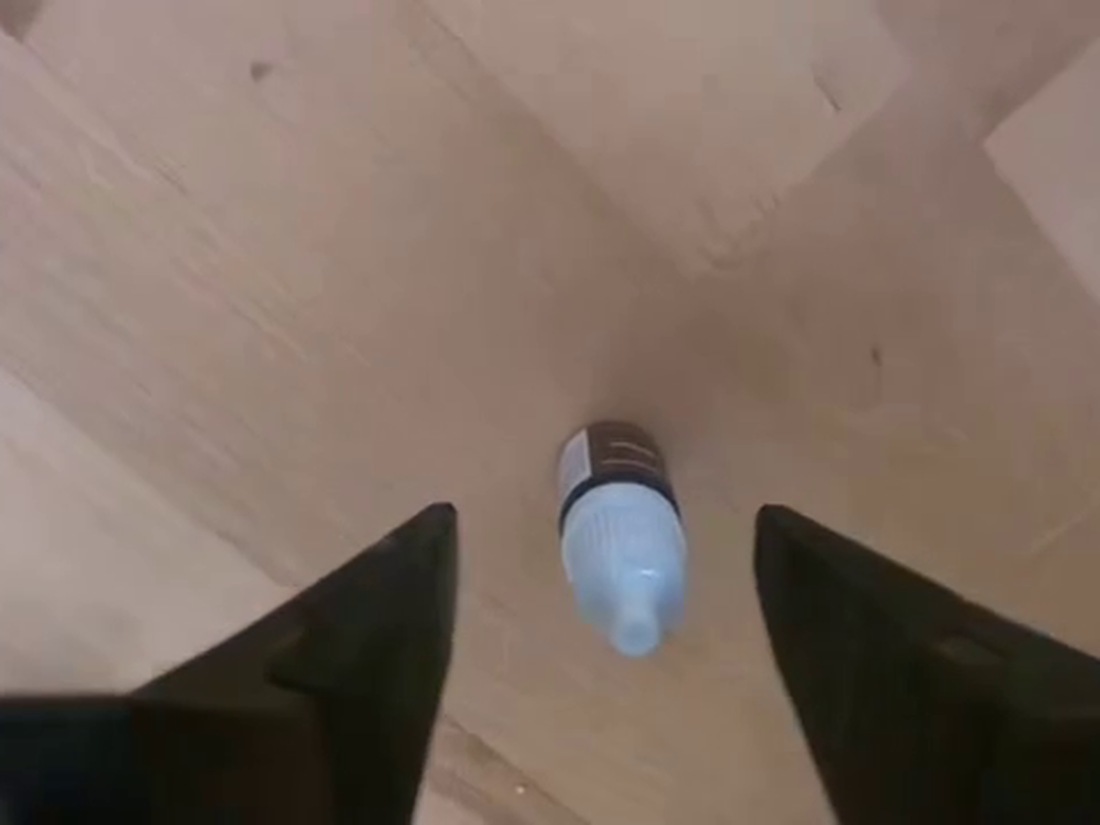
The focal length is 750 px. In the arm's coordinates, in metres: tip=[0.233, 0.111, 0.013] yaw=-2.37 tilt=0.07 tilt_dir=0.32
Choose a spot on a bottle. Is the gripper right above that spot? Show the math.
Bottle: at (624, 541)
Where the gripper would land: (626, 541)
Error right in the picture: about -0.001 m
Error up in the picture: about 0.005 m
Picture right, in the arm's axes = (cos(yaw), sin(yaw)) = (cos(-2.37), sin(-2.37)) = (-0.717, -0.697)
Picture up, in the arm's axes = (-sin(yaw), cos(yaw)) = (0.697, -0.717)
Move = error right * picture right + error up * picture up = -0.001 * (-0.717, -0.697) + 0.005 * (0.697, -0.717) = (0.004, -0.003) m
New position = tip + move = (0.233, 0.111) + (0.004, -0.003) = (0.237, 0.108) m
Length of the move = sqrt(0.004^2 + (-0.003)^2) = 0.005 m
Lined up (within 0.02 m)? 0.005 < 0.02, so yes
